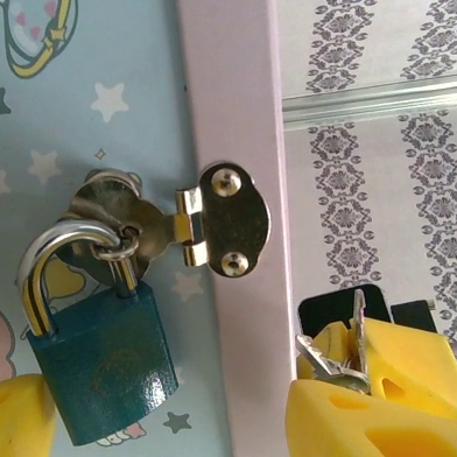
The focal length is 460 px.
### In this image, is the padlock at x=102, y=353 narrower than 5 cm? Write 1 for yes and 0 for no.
1

